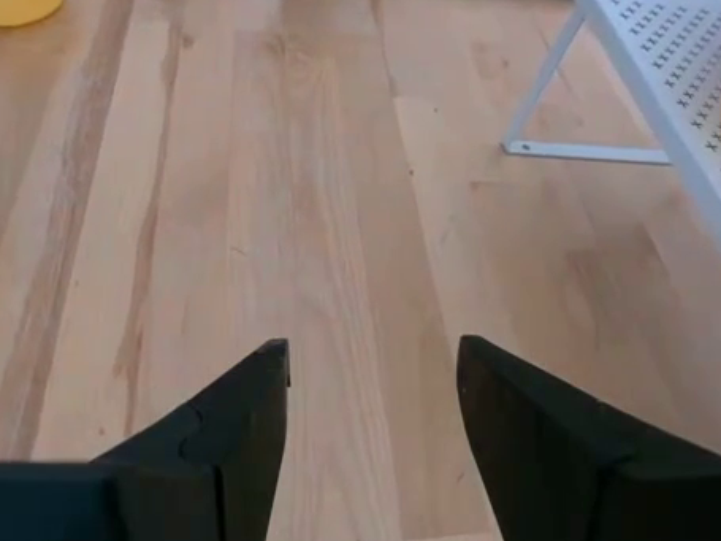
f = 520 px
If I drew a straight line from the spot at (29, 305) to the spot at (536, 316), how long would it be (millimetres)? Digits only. 319
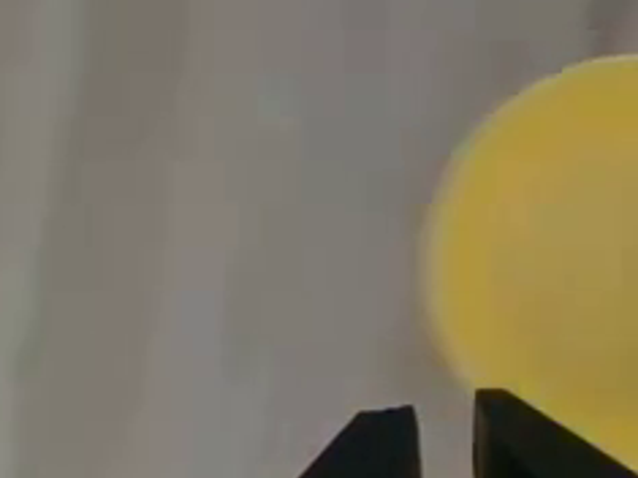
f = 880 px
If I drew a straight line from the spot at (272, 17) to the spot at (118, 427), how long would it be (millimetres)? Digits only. 162
